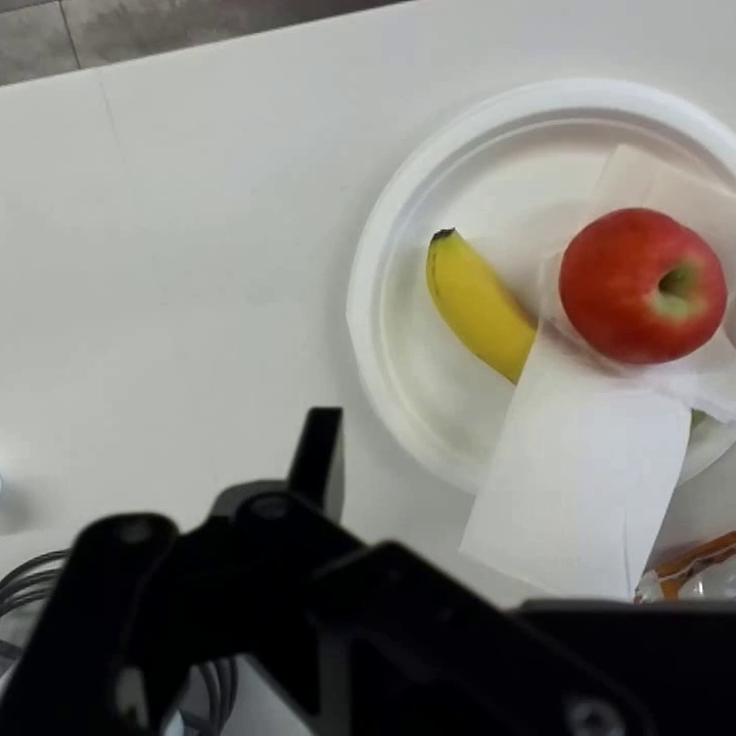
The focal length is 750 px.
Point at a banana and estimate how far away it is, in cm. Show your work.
Pixel: (483, 307)
Edge pixels: (428, 247), (524, 363)
Size in the image = sqrt((524 - 428)^2 + (363 - 247)^2) = 151 px
Actual size: about 7.4 cm
Distance = focal length * actual size / size in the image = 750 * 7.4 / 151 = 36.8 cm
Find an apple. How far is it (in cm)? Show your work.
Pixel: (643, 287)
Edge pixels: (579, 231), (702, 344)
Size in the image = sqrt((702 - 579)^2 + (344 - 231)^2) = 167 px
Actual size: about 7.4 cm
Distance = focal length * actual size / size in the image = 750 * 7.4 / 167 = 33.2 cm
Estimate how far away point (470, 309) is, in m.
0.366
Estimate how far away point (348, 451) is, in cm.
42.5
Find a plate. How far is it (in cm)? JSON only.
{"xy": [366, 291], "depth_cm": 38.0}
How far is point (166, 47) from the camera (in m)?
1.173
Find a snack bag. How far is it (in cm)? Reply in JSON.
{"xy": [729, 583], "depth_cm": 39.1}
